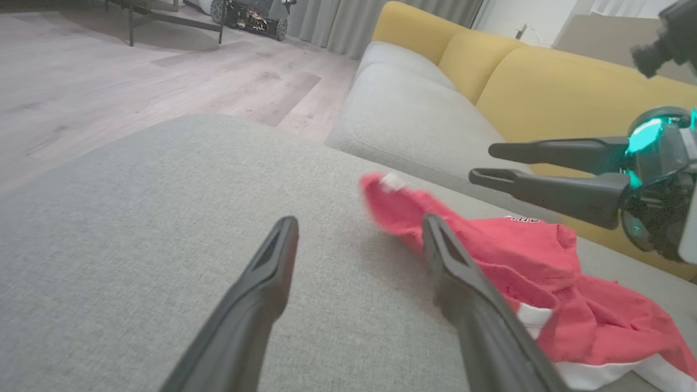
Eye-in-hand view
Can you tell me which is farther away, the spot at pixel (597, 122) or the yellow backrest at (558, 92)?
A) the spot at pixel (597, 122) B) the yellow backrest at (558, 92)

B)

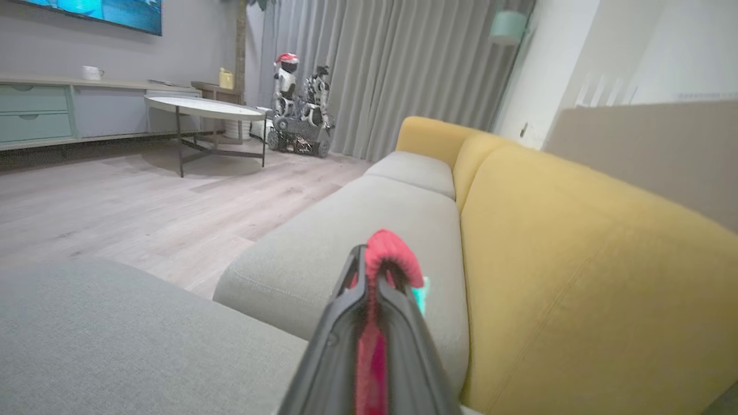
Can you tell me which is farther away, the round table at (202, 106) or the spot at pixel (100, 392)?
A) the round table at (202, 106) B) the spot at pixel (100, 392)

A)

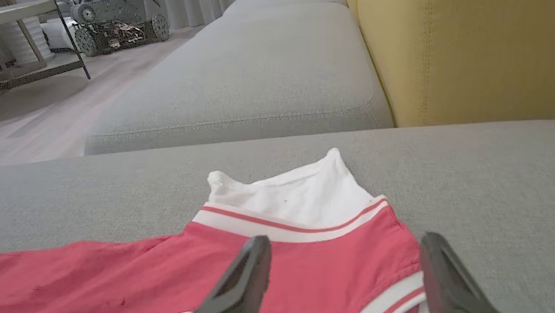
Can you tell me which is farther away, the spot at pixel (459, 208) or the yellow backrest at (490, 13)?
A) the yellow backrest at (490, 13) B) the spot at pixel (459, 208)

A)

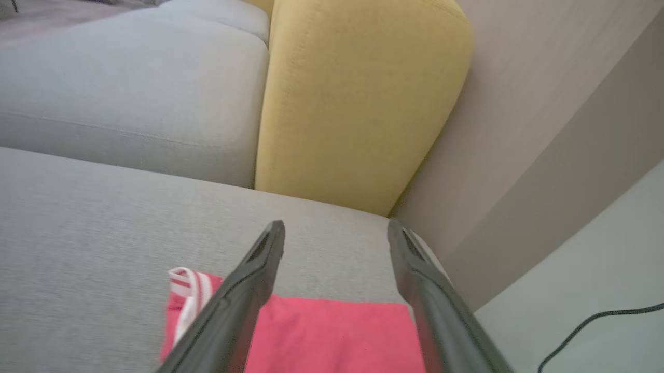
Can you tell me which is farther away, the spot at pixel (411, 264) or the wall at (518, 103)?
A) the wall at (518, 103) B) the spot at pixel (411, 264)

A)

